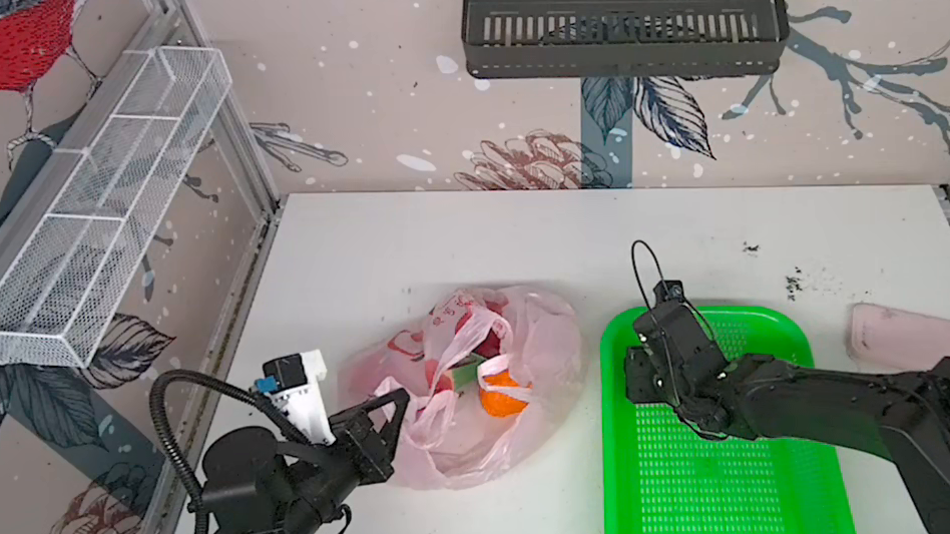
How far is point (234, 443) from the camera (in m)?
0.594
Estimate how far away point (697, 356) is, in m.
0.760
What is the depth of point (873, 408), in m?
0.552
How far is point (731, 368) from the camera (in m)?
0.732
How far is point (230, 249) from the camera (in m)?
1.206
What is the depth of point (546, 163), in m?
1.256
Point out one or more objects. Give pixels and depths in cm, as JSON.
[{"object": "black hanging wire basket", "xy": [517, 23], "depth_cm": 97.4}, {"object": "white wire mesh shelf", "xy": [143, 138], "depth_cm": 88.9}]
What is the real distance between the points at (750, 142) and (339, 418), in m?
0.826
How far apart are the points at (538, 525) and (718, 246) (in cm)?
52.4
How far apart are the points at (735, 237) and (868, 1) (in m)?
0.399
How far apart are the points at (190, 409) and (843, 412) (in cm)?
89.7
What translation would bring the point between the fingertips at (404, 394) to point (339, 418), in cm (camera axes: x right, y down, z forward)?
-4.5, 0.9, -7.3
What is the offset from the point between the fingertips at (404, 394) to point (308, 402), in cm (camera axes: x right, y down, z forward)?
-6.7, -1.0, -9.2
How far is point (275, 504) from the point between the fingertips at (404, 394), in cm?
19.4
